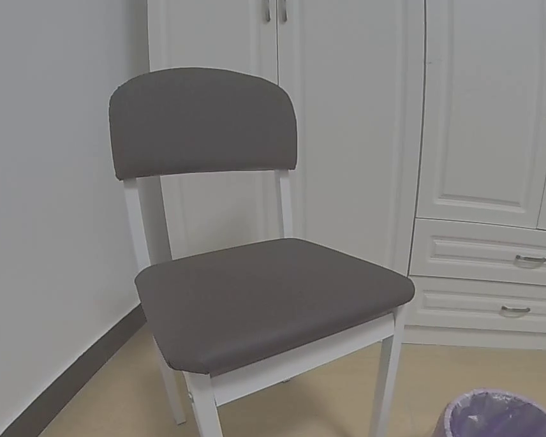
(1) Need depth of point column 354, row 47 from the camera. Reply in plain English.
Solution: The estimated depth of point column 354, row 47 from the camera is 89.8 cm.
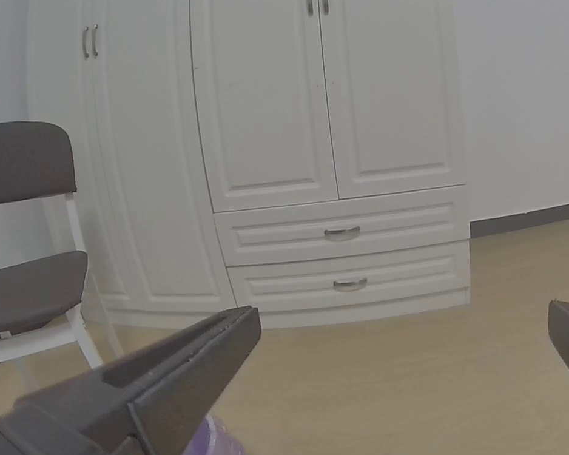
(2) Need depth of point column 410, row 312 from the camera. Reply in plain English.
Solution: The estimated depth of point column 410, row 312 from the camera is 103.3 cm.
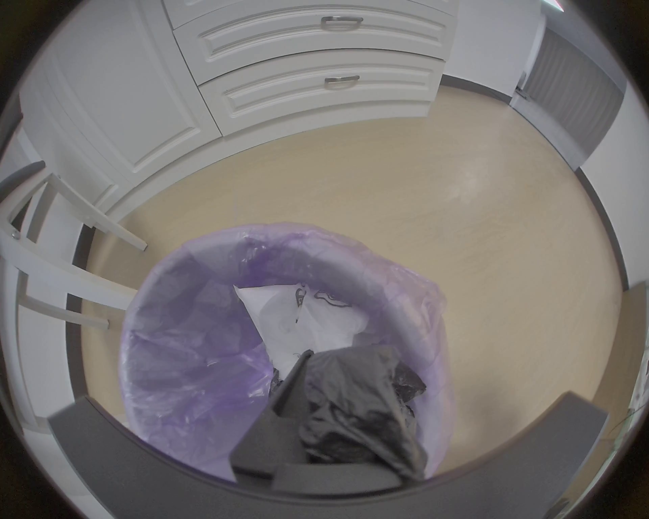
(3) Need depth of point column 354, row 125 from the camera. Reply in plain English.
Solution: The estimated depth of point column 354, row 125 from the camera is 53.0 cm.
